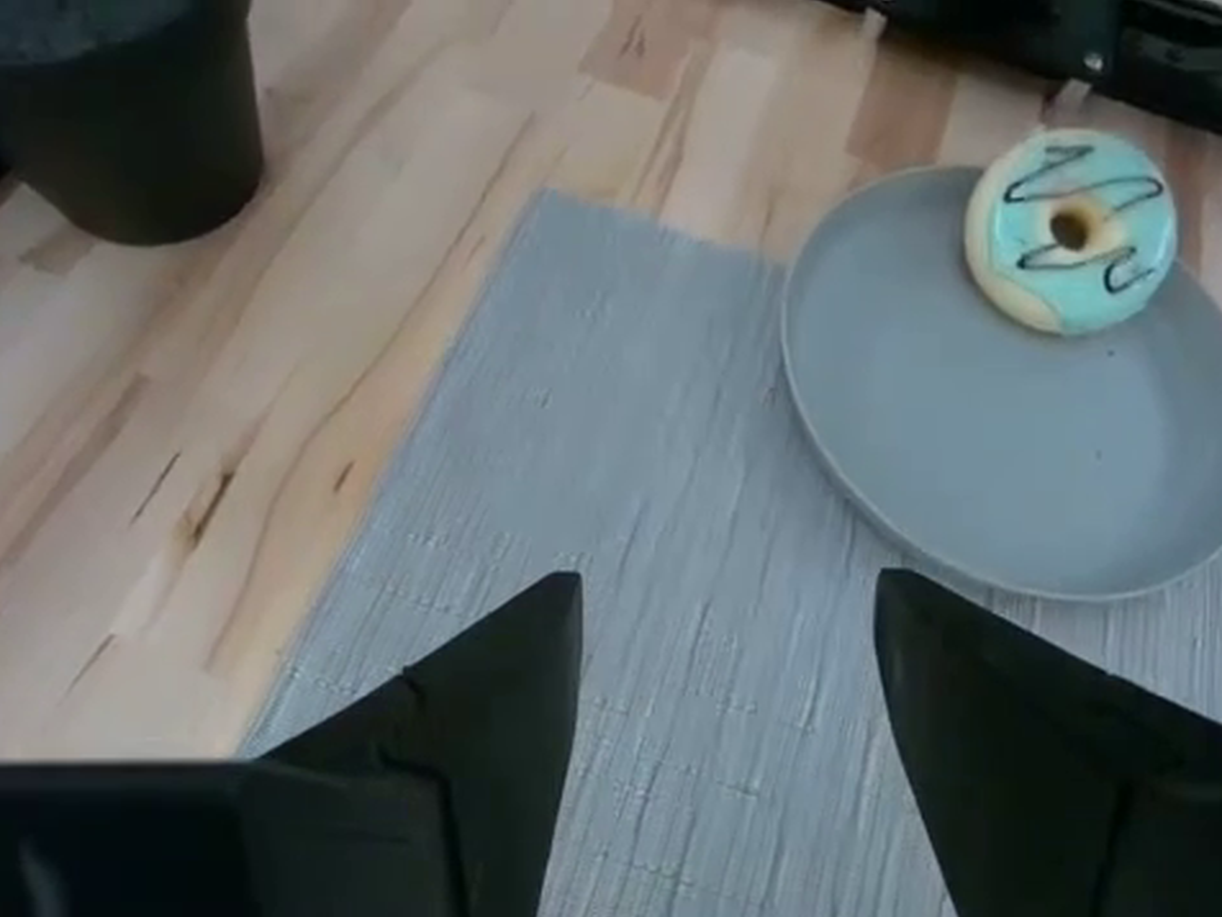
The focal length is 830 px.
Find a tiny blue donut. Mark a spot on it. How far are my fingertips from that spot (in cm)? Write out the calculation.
Where the fingertips would meet: pixel (738, 614), depth ≈ 11.0 cm
Tiny blue donut: pixel (1069, 224), depth ≈ 33.3 cm
Forward = object depth - fingertip depth = 33.3 - 11.0 = 22.3 cm
Right of the fingertips ≈ 15.4 cm
Down from the fingertips ≈ -11.7 cm
Straight-line distance = √(forward² + right² + down²) = √(22.3² + 15.4² + (-11.7)²) = 29.5 cm
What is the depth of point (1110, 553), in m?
0.312
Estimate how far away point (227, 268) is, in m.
0.325
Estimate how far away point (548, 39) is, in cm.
40.2
